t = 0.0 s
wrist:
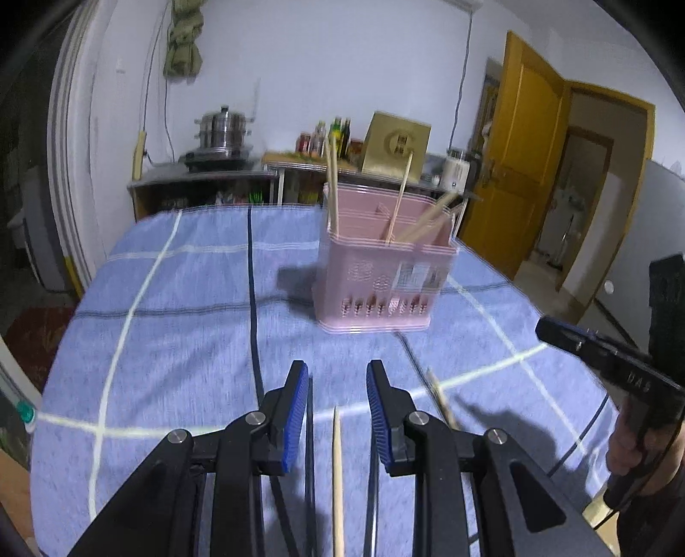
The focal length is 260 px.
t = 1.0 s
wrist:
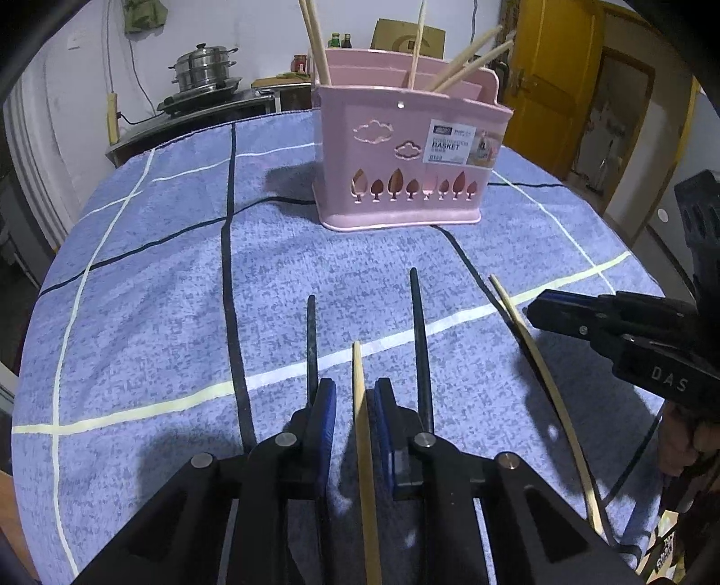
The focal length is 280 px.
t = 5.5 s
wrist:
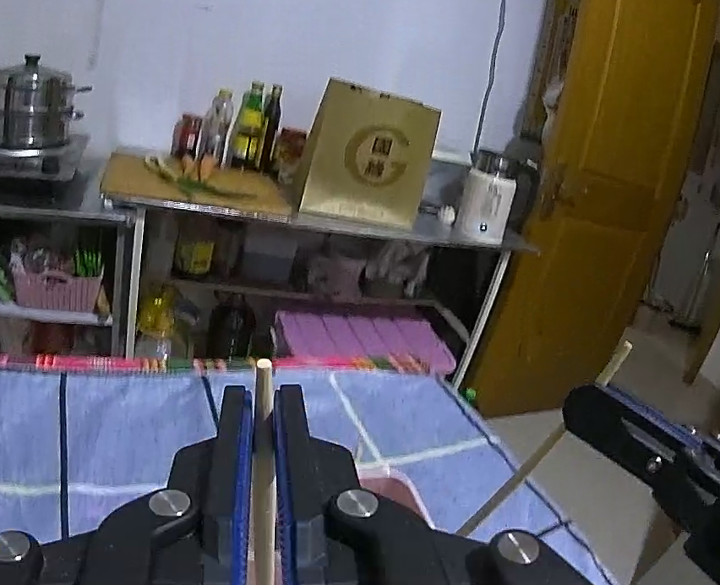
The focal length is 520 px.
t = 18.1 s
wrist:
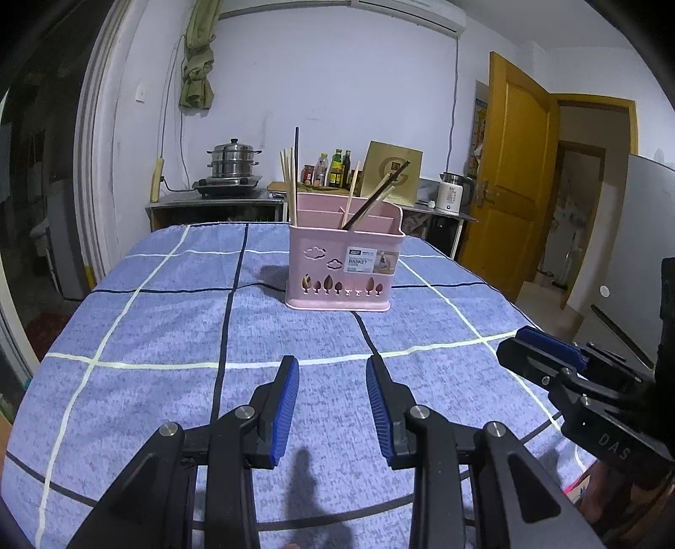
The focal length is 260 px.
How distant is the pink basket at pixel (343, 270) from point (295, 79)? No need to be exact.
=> Around 1.64 m.
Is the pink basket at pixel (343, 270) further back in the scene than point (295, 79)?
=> Nope.
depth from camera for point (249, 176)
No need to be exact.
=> Around 1.27 m.
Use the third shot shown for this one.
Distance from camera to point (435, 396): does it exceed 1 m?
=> Nope.
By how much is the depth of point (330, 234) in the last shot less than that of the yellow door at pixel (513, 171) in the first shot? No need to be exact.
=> 0.98 m.
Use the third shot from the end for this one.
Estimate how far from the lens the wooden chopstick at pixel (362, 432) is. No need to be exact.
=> Around 0.12 m.
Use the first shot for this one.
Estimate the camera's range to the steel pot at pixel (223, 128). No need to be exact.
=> Around 0.96 m.
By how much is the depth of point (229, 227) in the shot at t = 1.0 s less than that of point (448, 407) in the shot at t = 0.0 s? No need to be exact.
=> 0.04 m.
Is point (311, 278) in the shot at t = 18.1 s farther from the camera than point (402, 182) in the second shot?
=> Yep.
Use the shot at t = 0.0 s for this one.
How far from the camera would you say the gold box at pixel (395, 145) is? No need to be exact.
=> Around 1.07 m.
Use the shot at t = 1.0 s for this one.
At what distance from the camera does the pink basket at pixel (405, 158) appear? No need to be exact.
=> Around 0.17 m.
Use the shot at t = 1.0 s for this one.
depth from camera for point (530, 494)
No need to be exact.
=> Around 0.05 m.
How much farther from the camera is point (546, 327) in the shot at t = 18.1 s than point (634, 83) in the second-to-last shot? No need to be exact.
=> 0.31 m.
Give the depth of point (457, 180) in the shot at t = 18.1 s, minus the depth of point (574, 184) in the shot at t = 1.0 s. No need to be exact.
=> -1.08 m.
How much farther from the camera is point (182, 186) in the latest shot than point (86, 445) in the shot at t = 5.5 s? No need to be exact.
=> 0.95 m.
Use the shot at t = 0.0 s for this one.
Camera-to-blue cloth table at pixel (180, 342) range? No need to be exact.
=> Around 0.24 m.
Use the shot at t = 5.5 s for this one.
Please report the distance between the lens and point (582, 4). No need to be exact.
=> Around 1.31 m.
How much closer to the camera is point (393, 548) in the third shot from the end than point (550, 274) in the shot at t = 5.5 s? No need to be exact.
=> 1.59 m.
